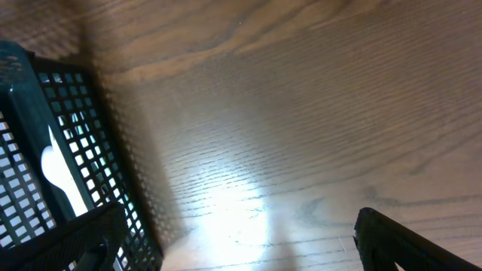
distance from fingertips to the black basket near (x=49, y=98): 0.192 metres.
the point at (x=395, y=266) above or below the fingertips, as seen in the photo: Below.
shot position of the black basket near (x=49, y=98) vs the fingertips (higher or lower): Higher.
